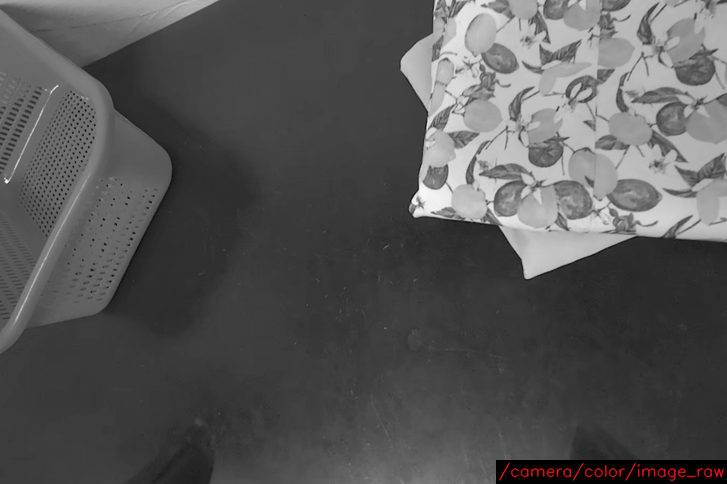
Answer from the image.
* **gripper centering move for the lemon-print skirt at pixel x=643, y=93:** 0.157 m to the right, then 0.062 m up
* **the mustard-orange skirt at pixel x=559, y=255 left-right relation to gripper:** right
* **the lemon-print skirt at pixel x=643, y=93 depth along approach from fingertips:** 0.169 m
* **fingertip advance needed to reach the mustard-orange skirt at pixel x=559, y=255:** 0.146 m
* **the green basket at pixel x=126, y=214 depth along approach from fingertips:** 0.290 m
